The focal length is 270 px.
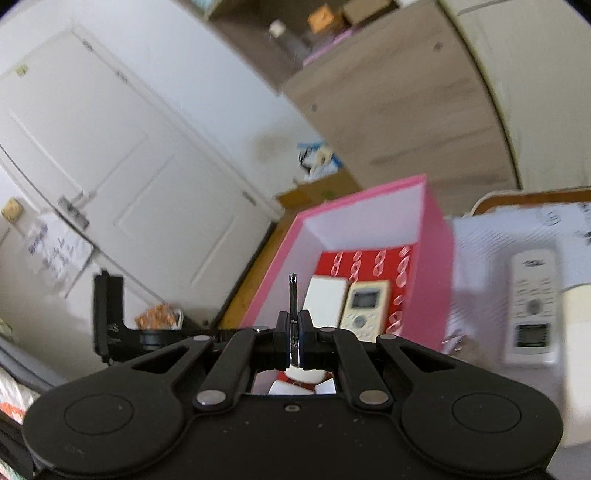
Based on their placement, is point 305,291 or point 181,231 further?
point 181,231

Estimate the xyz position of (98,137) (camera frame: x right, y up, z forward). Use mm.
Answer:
(-949, 577, 1010)

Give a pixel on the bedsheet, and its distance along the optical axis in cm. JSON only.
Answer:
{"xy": [477, 259], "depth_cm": 27.0}

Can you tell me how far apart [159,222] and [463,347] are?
1.318m

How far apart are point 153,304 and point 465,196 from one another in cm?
132.0

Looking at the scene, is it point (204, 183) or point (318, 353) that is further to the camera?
point (204, 183)

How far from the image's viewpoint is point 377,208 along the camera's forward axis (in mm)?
329

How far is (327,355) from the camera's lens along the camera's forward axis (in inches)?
3.57

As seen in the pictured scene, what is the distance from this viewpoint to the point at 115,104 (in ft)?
3.457

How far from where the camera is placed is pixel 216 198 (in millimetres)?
1436

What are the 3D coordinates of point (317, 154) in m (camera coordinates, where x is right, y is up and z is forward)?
(0.106, 0.423, 1.103)

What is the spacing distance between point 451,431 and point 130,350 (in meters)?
0.259

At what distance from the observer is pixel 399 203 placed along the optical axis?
0.305 m

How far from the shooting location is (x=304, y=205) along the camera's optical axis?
1.577m

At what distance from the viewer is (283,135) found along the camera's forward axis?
4.001 feet

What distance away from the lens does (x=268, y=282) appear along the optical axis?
35.8cm

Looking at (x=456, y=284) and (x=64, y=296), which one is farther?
(x=64, y=296)

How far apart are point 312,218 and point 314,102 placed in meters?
0.389
